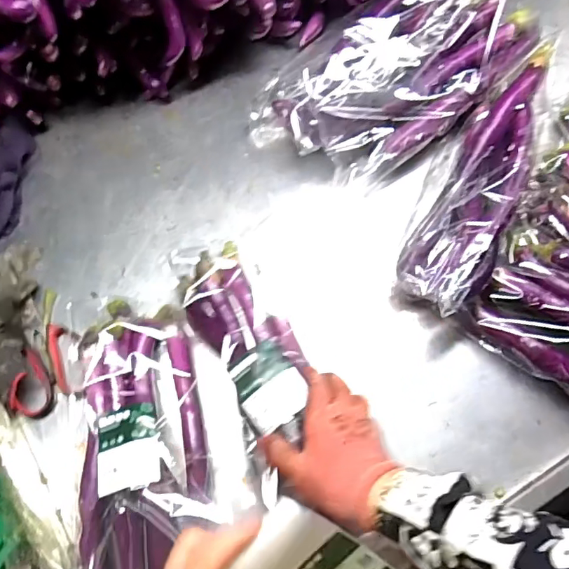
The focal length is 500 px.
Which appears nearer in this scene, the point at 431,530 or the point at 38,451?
the point at 431,530

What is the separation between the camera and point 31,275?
2.020 ft

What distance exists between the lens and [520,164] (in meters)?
0.532

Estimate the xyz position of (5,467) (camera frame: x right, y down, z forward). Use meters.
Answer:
(-0.287, 0.190, 0.514)

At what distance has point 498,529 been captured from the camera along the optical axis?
342 mm

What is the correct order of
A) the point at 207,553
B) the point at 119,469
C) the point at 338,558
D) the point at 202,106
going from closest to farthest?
the point at 207,553 → the point at 338,558 → the point at 119,469 → the point at 202,106

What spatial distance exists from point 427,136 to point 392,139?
1.93 inches

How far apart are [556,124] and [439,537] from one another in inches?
22.13

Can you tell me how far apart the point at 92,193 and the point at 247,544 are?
1.615 ft

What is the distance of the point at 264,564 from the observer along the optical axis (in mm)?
326

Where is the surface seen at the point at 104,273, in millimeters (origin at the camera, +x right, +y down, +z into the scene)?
(-216, -11, 617)

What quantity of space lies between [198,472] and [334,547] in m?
0.174

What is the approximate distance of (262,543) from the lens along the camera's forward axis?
0.324 metres

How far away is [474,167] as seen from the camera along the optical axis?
558mm

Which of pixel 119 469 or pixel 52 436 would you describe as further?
pixel 52 436

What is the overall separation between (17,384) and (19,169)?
0.935ft

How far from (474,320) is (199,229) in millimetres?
343

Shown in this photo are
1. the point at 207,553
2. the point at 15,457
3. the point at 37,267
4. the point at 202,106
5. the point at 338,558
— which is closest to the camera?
the point at 207,553

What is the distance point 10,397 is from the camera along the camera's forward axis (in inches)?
20.94

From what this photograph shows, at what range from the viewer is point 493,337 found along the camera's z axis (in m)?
0.537

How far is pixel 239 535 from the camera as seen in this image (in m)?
0.319

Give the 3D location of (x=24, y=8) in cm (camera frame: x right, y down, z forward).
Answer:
(-26.3, -27.9, 54.7)

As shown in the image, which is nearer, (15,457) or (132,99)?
(15,457)
